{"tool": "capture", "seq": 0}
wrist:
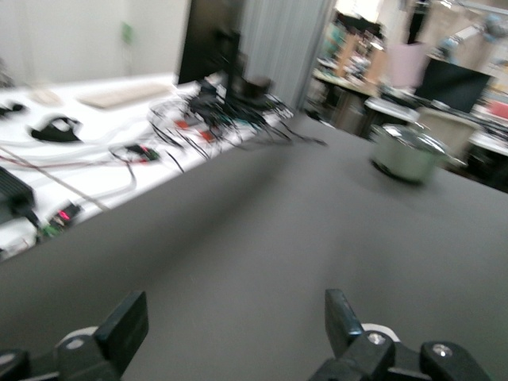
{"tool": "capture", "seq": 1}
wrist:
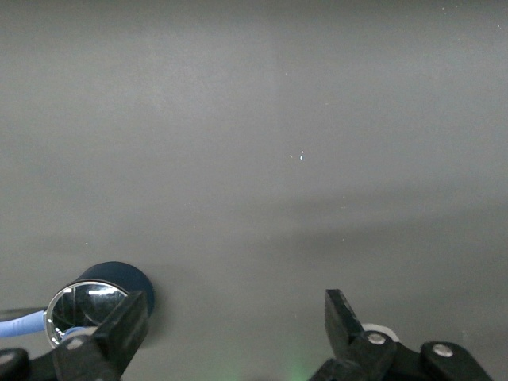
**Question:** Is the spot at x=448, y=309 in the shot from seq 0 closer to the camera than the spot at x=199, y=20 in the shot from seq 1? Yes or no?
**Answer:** No.

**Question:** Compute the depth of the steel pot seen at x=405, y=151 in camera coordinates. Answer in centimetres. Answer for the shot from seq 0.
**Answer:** 109.2 cm.

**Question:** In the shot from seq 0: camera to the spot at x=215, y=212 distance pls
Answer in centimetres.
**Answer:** 71.1 cm.

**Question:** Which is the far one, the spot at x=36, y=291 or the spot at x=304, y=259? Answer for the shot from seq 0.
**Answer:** The spot at x=304, y=259.

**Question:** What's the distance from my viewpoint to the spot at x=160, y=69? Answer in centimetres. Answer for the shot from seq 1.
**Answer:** 52.8 cm.

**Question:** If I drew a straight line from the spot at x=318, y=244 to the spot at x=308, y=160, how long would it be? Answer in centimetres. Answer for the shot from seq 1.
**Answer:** 16.7 cm.

